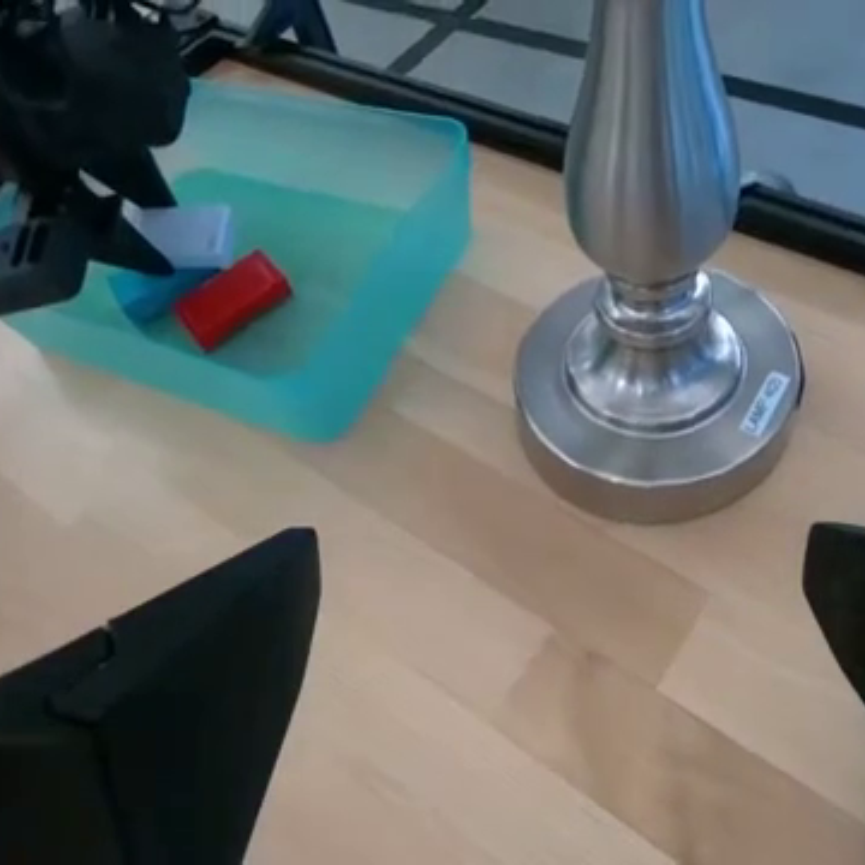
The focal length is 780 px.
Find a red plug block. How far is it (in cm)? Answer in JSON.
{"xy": [243, 291], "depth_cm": 44.5}
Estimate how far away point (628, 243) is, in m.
0.264
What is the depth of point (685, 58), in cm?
22.3
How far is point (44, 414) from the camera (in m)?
0.440
